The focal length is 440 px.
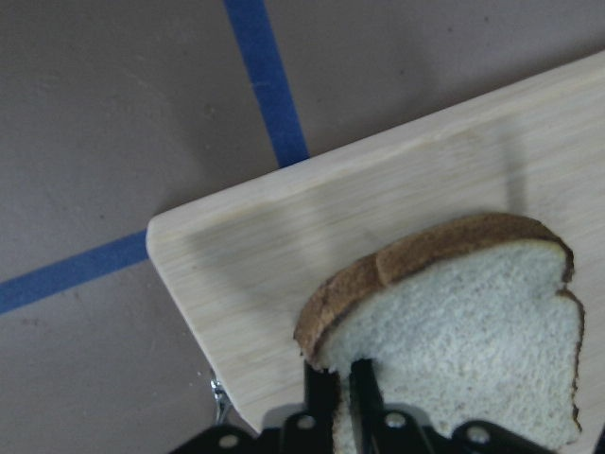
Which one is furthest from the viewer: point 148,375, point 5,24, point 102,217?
point 148,375

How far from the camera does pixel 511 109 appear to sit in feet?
0.425

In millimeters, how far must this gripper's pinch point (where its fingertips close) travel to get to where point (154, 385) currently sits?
68

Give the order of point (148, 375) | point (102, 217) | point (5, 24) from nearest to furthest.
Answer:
point (5, 24)
point (102, 217)
point (148, 375)

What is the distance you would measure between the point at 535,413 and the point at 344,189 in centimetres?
12.5

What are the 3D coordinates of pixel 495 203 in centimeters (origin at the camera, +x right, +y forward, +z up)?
(6.2, 14.3, 0.8)

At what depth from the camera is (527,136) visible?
13.5cm

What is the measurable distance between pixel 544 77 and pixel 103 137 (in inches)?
5.23

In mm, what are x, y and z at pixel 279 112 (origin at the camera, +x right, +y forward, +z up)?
(-7, 128, 34)

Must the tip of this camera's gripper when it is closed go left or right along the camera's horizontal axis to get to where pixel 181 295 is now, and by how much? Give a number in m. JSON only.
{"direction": "left", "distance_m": 0.048}

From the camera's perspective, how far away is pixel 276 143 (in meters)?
0.132

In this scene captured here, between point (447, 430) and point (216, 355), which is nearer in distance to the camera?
point (216, 355)

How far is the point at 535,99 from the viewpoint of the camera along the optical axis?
130 millimetres

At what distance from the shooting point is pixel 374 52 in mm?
127

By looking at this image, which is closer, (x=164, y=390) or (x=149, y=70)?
(x=149, y=70)

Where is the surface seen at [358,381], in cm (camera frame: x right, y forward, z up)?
(1.7, 13.7, -4.8)

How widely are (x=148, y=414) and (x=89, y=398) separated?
23mm

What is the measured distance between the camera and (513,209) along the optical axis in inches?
5.73

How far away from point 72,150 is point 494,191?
12.6 centimetres

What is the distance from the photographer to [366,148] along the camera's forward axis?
0.432 feet

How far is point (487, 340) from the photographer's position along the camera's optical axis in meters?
0.149

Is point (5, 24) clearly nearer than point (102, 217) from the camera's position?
Yes

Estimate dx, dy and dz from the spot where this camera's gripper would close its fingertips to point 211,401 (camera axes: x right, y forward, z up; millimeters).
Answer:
(-49, 13, -11)

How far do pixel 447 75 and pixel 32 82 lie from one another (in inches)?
4.56

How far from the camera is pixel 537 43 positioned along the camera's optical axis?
0.451ft

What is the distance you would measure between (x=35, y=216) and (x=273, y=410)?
0.103 meters

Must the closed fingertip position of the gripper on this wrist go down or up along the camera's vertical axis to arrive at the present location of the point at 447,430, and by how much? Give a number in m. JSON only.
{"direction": "down", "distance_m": 0.020}
